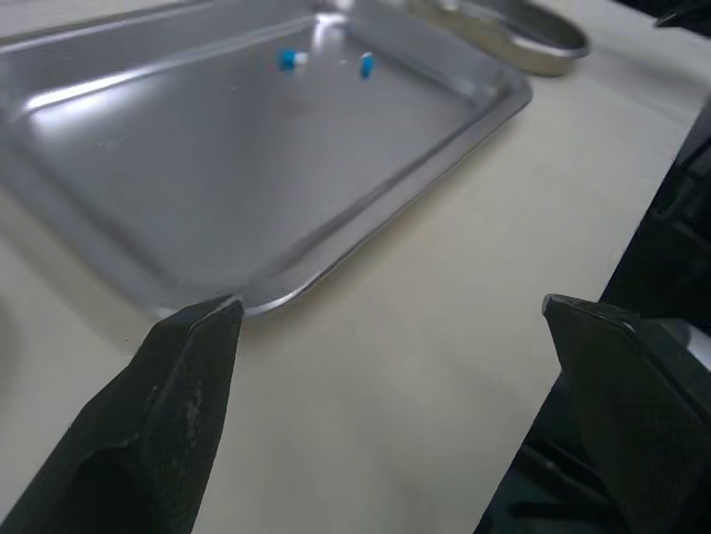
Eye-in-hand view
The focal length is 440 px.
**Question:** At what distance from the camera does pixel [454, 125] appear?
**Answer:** About 28.8 cm from the camera.

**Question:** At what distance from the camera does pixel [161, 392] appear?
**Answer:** About 6.0 cm from the camera.

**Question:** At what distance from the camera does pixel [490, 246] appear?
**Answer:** About 21.7 cm from the camera.

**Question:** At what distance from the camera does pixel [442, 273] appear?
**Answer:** About 19.9 cm from the camera.

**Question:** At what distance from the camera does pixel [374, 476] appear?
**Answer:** About 13.7 cm from the camera.

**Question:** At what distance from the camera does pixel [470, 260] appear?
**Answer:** About 20.8 cm from the camera.

